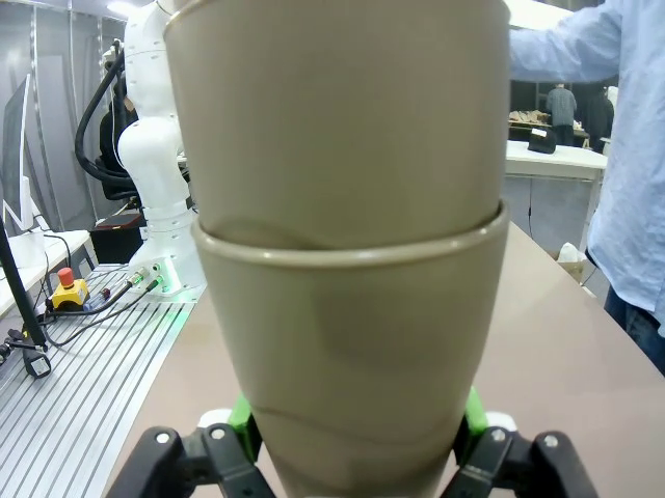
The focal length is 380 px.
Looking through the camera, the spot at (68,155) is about 3.148 m away.
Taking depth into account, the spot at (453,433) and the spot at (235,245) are 0.083 m apart.
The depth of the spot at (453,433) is 0.099 m.
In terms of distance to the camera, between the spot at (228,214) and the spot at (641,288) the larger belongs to the spot at (641,288).
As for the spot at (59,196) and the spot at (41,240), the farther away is the spot at (59,196).
